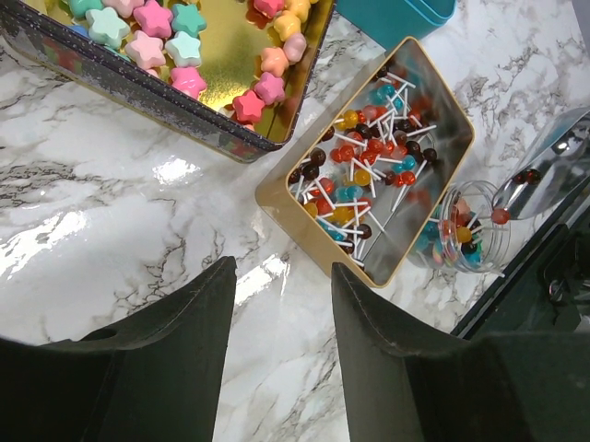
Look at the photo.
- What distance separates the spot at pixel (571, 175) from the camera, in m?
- 0.293 meters.
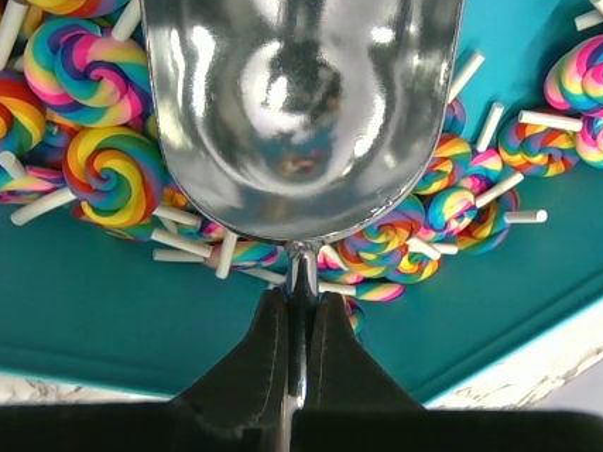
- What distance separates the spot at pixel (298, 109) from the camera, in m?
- 0.115 meters.
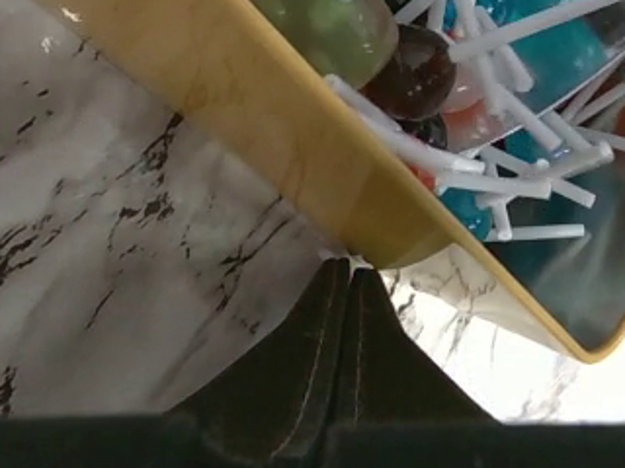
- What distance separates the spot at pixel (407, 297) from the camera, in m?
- 0.171 meters.
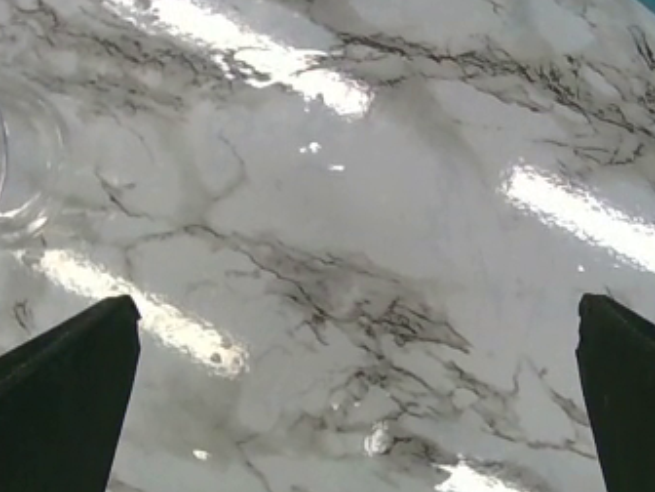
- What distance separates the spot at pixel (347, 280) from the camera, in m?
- 0.339 meters.
